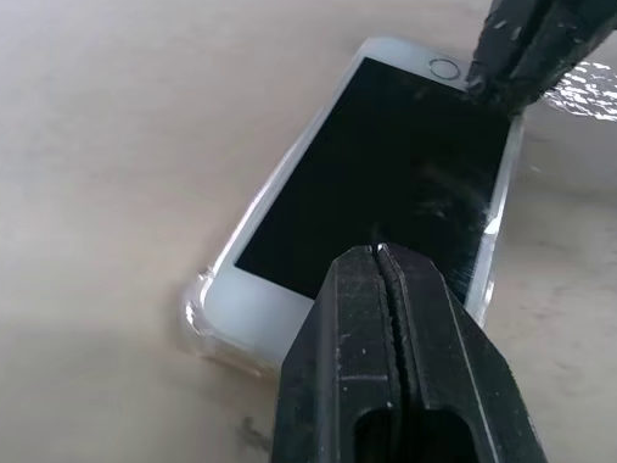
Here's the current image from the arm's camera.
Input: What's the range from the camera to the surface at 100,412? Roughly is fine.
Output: It's 9 cm away.
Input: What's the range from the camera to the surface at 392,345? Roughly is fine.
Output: It's 6 cm away.
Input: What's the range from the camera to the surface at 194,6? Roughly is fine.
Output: It's 18 cm away.
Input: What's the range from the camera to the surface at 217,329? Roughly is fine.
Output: It's 10 cm away.
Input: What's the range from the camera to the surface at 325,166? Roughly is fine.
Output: It's 13 cm away.
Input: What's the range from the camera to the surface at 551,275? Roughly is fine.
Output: It's 12 cm away.
